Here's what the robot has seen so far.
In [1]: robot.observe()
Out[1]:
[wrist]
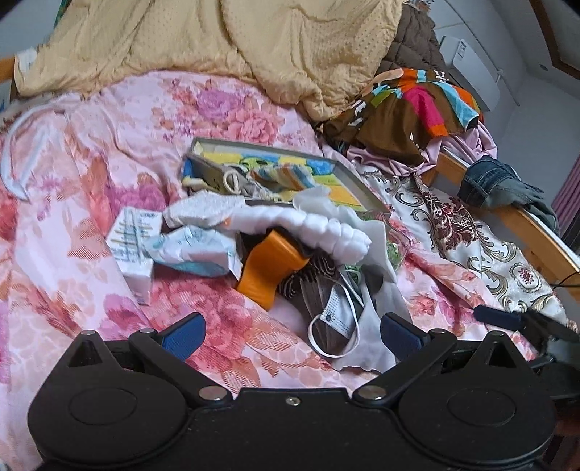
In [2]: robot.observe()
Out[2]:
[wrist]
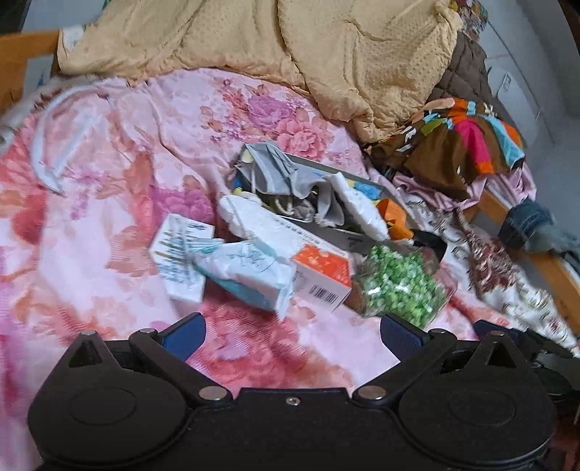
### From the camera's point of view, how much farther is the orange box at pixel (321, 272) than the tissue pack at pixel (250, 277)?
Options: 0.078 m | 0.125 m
0.078 m

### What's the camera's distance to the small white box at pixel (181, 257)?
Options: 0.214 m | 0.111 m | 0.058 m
0.214 m

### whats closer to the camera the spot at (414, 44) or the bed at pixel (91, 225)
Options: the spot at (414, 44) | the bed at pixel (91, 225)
the bed at pixel (91, 225)

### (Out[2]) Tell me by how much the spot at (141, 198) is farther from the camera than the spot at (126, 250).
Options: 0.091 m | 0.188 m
0.091 m

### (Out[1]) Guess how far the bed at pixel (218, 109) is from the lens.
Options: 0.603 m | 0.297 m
0.603 m

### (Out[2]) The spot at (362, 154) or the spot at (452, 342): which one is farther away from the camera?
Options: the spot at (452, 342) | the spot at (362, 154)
the spot at (362, 154)

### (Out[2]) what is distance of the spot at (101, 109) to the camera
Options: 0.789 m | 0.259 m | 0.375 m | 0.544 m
0.259 m

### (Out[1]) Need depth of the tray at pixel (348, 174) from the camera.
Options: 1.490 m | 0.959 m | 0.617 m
0.617 m

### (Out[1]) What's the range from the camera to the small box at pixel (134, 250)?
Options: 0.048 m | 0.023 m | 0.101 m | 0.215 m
0.215 m

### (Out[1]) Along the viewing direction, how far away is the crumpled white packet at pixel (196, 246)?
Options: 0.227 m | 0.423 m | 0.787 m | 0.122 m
0.227 m

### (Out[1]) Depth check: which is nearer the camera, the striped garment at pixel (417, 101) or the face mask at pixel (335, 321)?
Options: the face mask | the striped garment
the face mask

